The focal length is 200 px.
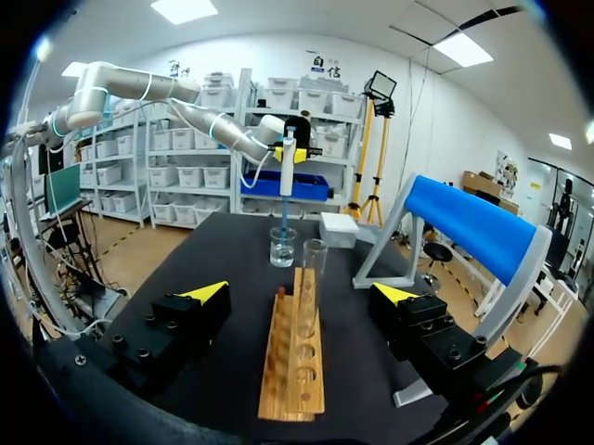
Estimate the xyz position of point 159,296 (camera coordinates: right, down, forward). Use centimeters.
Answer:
(-28.9, 16.2, 29.8)

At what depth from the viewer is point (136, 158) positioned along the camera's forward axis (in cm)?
187.5

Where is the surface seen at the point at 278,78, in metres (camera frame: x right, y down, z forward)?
(-0.217, -1.362, 1.564)

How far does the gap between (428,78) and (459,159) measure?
1377mm

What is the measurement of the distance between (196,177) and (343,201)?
158.1cm

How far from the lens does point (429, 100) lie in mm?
1991

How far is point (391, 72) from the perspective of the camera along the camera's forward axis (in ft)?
6.109

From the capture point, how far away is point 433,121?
2.103 metres

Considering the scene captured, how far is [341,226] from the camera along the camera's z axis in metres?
0.576

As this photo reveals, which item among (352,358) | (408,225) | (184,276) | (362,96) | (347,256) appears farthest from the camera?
(408,225)

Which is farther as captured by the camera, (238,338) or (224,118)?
(224,118)

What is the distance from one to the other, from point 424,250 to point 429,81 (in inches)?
96.16

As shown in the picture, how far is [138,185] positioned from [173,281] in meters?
2.370

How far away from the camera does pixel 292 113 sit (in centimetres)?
162.4

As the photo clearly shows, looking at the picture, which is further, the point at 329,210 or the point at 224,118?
the point at 329,210

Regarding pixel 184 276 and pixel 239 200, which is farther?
pixel 239 200

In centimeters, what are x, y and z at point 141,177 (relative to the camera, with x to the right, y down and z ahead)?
(-227.9, -56.5, 207.1)

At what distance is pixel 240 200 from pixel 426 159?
252.1 centimetres

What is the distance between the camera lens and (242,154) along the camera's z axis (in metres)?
0.639

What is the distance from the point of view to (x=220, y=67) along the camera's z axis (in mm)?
1802

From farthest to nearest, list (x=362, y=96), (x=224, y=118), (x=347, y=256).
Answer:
(x=362, y=96)
(x=224, y=118)
(x=347, y=256)

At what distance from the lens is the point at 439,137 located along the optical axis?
218.0 centimetres

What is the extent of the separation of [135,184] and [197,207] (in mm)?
992
